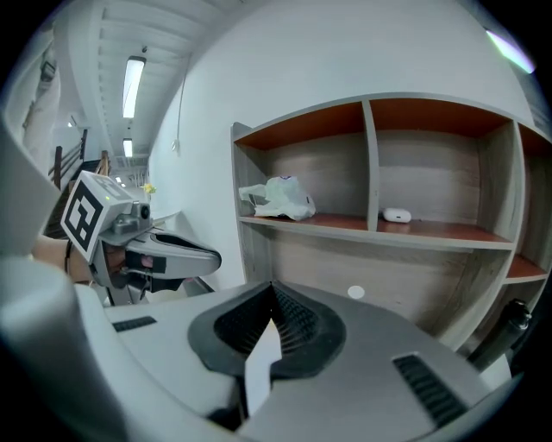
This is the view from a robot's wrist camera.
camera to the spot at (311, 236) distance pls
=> 14.8 inches
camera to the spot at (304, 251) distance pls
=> 15.9 inches
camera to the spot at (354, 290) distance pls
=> 12.8 inches
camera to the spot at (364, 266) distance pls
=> 11.8 inches
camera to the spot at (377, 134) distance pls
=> 8.8 inches
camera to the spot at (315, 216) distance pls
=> 12.0 inches
